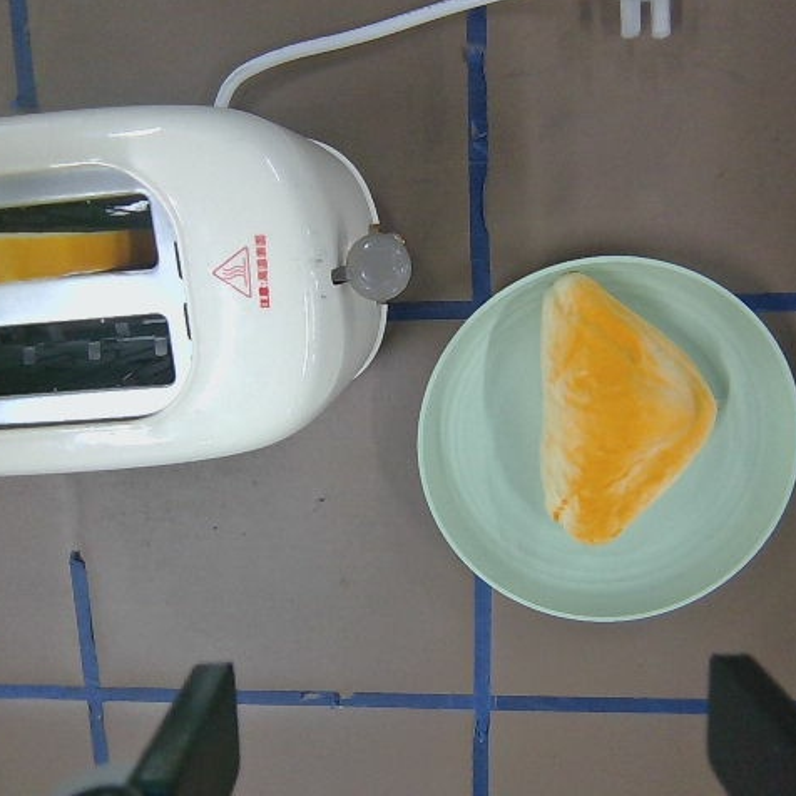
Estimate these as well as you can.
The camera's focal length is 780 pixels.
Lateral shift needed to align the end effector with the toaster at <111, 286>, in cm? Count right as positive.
-11.8
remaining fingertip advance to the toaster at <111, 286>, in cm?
12.5
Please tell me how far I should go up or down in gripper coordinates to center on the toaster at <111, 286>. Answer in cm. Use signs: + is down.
-8.3
